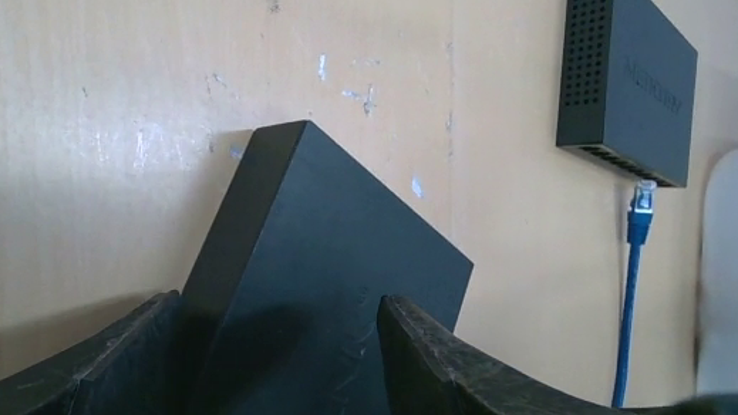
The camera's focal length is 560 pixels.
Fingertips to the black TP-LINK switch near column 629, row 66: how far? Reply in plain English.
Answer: The Euclidean distance from the gripper fingertips to the black TP-LINK switch near column 629, row 66 is 27.0 cm.
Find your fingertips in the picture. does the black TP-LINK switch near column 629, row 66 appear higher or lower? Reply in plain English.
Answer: In the picture, the black TP-LINK switch near column 629, row 66 appears higher than the fingertips.
